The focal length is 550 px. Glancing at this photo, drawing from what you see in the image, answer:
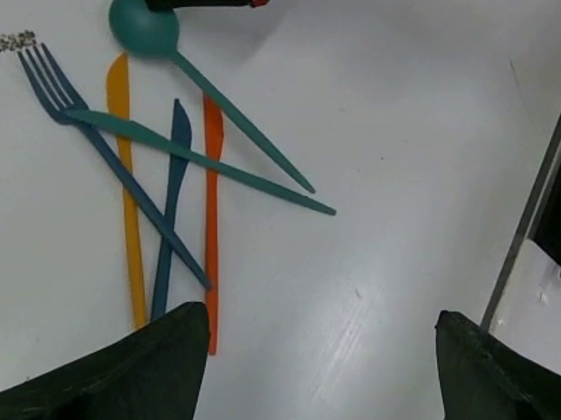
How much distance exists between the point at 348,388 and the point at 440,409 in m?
0.080

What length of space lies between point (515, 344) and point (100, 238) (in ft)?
1.083

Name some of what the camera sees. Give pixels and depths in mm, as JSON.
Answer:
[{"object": "blue fork", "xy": [59, 107], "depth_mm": 354}, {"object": "orange knife", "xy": [128, 196], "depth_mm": 351}]

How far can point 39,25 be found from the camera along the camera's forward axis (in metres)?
0.370

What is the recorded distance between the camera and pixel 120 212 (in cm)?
34.8

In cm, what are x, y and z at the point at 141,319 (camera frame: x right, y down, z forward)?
(-8.1, 6.5, 32.8)

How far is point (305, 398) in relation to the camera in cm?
35.2

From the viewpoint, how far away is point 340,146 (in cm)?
43.2

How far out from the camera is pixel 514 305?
44.4 cm

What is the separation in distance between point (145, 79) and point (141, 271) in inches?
5.23

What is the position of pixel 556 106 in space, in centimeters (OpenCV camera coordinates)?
(29.4, -11.2, 56.5)

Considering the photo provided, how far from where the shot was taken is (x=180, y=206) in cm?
36.4

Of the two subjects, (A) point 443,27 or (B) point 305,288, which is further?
(A) point 443,27

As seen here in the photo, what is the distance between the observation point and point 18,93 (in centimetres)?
35.0

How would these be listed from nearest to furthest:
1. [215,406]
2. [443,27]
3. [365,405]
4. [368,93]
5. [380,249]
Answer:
1. [215,406]
2. [365,405]
3. [380,249]
4. [368,93]
5. [443,27]

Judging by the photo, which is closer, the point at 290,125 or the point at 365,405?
the point at 365,405

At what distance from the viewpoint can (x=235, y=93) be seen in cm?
41.0

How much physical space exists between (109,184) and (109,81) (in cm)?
7.1
